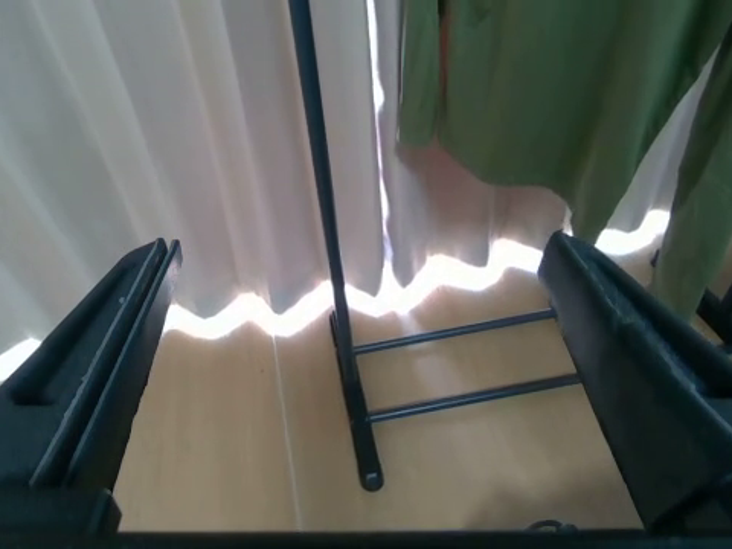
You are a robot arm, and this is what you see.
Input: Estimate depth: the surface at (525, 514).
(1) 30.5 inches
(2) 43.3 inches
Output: 1
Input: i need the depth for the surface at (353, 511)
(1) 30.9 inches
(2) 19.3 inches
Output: 1
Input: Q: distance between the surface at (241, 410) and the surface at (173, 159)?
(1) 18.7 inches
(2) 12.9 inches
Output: 1
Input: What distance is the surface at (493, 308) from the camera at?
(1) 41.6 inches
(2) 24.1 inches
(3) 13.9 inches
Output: 1
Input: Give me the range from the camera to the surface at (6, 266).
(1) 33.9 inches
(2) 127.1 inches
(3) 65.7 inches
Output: 1
